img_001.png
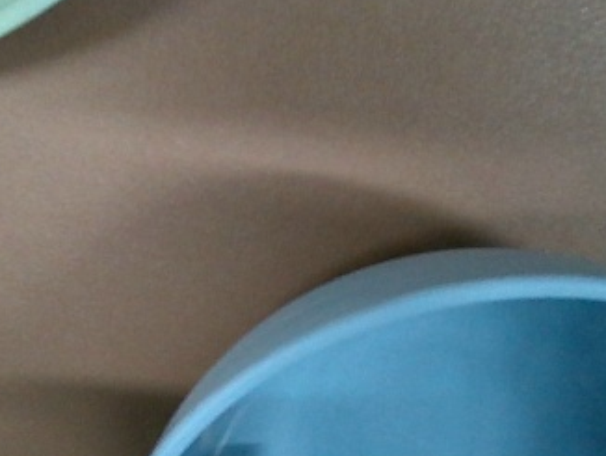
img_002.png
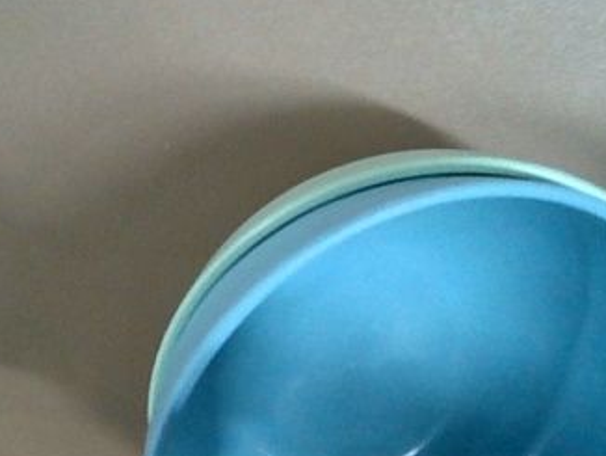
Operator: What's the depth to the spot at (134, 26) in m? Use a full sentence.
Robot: The estimated depth of the spot at (134, 26) from the camera is 0.185 metres.
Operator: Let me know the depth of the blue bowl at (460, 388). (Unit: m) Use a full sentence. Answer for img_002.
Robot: The range from the camera to the blue bowl at (460, 388) is 0.203 metres.
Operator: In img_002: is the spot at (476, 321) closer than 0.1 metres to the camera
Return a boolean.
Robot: false
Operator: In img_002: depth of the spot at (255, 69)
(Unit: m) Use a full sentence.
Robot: The z-distance from the camera to the spot at (255, 69) is 0.191 metres.
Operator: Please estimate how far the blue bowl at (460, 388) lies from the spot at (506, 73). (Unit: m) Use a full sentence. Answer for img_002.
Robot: The blue bowl at (460, 388) and the spot at (506, 73) sit about 0.085 metres from each other.
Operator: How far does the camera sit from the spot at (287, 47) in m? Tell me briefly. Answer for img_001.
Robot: The depth at the spot at (287, 47) is 0.144 metres.
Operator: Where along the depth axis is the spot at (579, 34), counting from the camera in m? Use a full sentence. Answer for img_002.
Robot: From the lens, the spot at (579, 34) is about 0.194 metres away.
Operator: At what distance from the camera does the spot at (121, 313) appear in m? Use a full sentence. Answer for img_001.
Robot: Seen from the camera, the spot at (121, 313) lies at a depth of 0.161 metres.
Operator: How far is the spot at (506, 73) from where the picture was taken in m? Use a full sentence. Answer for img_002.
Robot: From where the picture was taken, the spot at (506, 73) is about 0.196 metres away.
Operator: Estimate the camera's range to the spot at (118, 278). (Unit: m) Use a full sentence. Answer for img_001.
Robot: Looking through the camera, the spot at (118, 278) is about 0.158 metres away.
